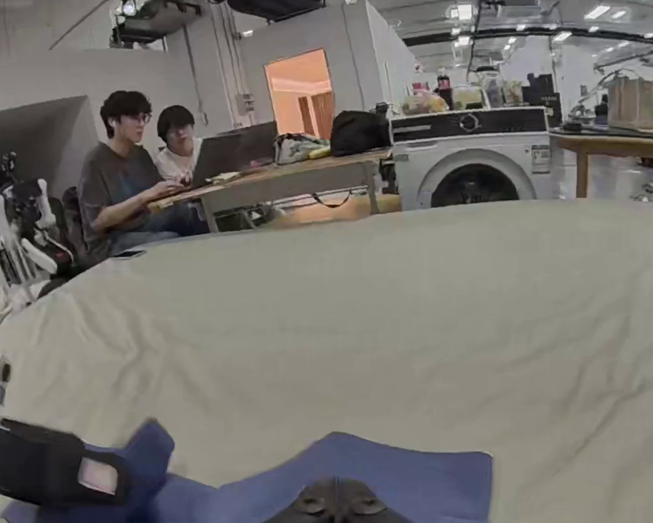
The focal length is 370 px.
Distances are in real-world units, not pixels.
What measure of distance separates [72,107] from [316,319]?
18.302 feet

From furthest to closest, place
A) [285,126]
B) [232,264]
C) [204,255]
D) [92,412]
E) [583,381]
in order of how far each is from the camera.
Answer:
[285,126], [204,255], [232,264], [92,412], [583,381]

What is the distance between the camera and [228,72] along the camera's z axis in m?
5.766

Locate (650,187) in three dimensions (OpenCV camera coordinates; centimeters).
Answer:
(358.1, -99.6, 311.2)

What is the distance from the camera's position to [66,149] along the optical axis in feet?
14.712

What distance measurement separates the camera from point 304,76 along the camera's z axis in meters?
5.970

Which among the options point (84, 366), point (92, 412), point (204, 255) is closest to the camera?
point (92, 412)

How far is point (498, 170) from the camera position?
4.096ft

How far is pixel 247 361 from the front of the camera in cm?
44.0

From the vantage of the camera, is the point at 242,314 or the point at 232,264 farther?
the point at 232,264

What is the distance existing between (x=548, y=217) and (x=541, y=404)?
2.174ft

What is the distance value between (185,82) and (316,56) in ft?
7.364

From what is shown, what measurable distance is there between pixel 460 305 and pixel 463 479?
28.0 centimetres

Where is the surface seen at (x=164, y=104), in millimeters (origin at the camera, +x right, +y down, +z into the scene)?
(-2549, -2571, 5339)

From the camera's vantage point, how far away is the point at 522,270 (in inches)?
21.22

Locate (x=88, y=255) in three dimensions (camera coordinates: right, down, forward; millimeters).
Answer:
(-1180, -68, 1624)

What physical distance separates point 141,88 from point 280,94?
2.347 meters

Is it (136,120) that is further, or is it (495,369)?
(136,120)

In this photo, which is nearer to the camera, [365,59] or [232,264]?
[232,264]

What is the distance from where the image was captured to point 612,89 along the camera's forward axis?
1.069 m

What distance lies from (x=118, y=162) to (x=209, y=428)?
1669 millimetres

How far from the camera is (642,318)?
34.4 cm

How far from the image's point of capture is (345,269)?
67.9 cm
